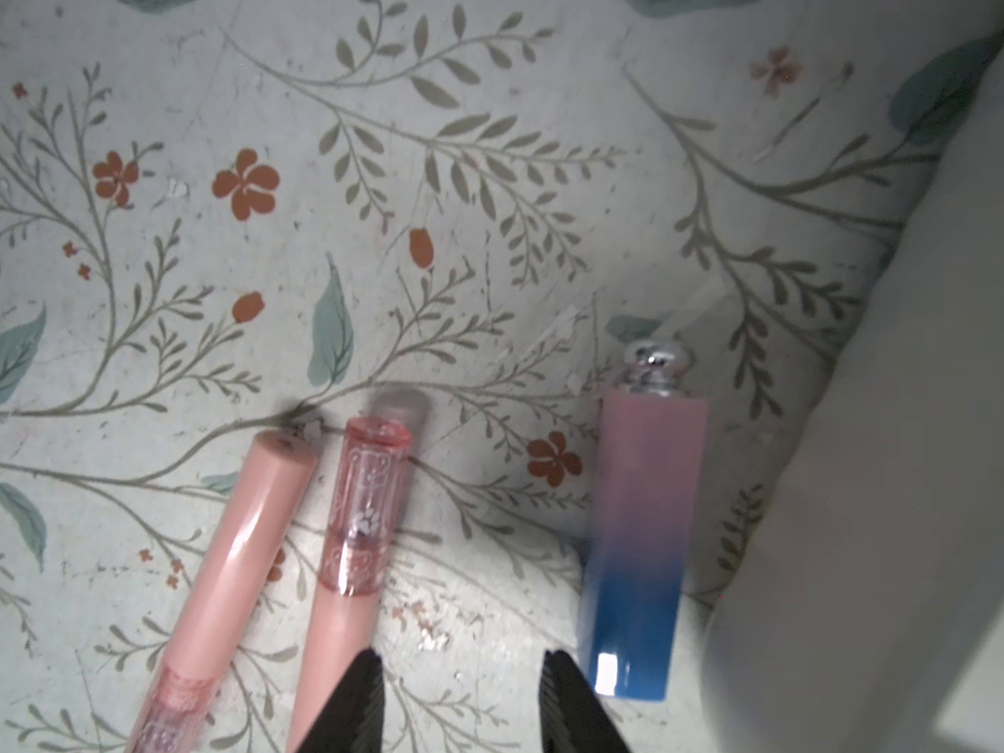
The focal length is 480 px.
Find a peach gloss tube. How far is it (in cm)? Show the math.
Position in the image: (278, 464)
Endpoints: (185, 605), (244, 630)
Span in pixels = √((244 - 185)² + (630 - 605)²) = 64 px
Real span ≈ 1.6 cm
Depth = focal length · real span / span in pixels = 480 · 1.6 / 64 = 12.0 cm
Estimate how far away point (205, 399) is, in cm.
13.4
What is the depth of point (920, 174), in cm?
11.8
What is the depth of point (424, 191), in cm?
12.4
